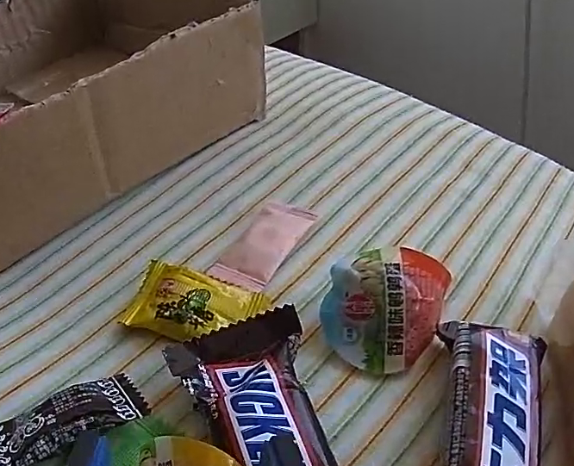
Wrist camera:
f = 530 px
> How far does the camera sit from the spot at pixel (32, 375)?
The depth is 0.15m.
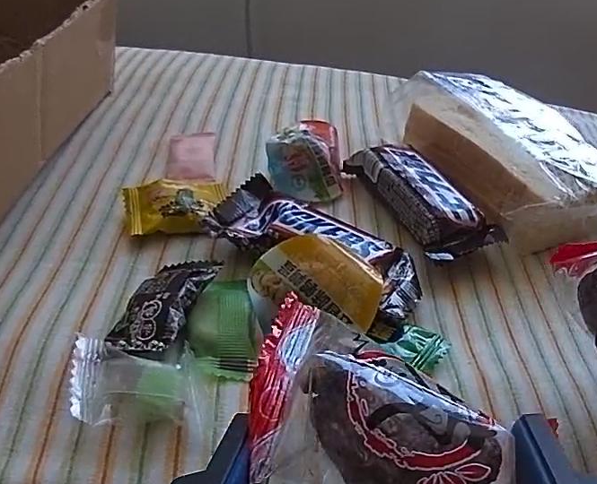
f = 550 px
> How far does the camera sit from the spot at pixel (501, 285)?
The depth is 0.21m.
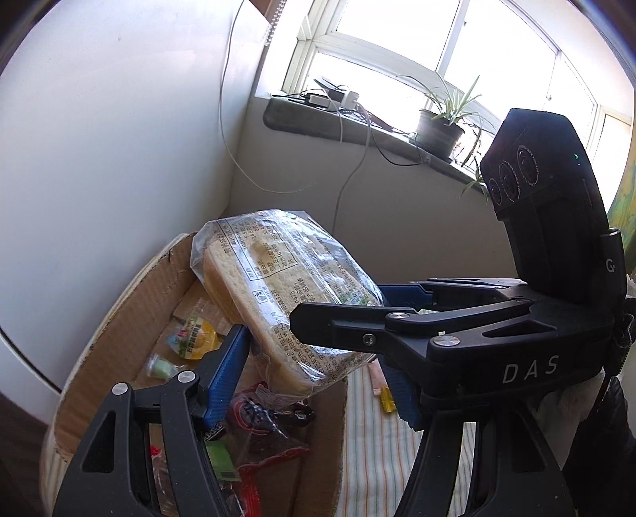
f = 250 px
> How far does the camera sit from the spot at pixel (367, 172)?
The depth is 0.58m.
